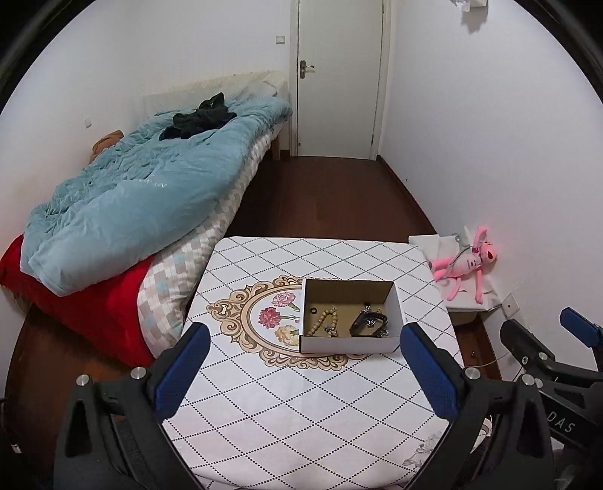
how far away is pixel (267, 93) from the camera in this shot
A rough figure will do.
65in.

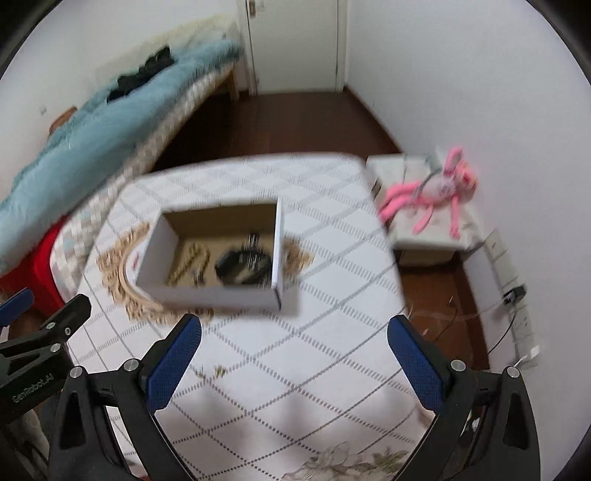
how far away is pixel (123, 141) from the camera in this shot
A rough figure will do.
18in.

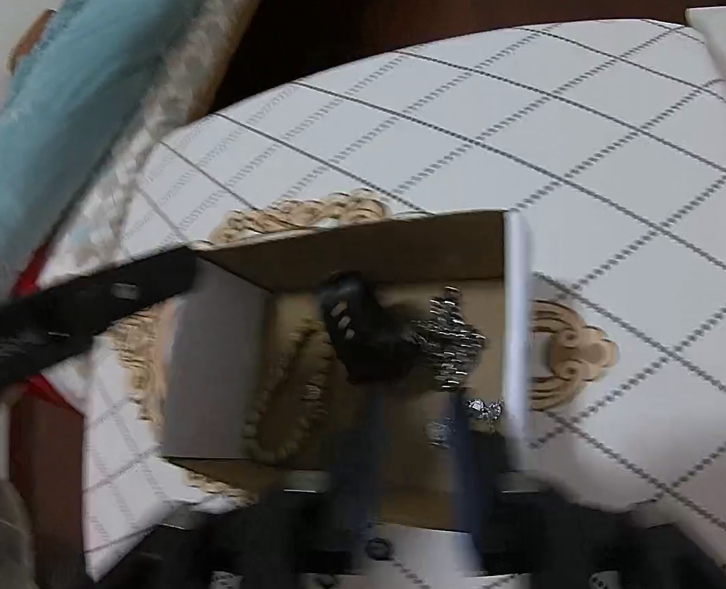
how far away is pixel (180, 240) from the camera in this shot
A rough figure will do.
14in.

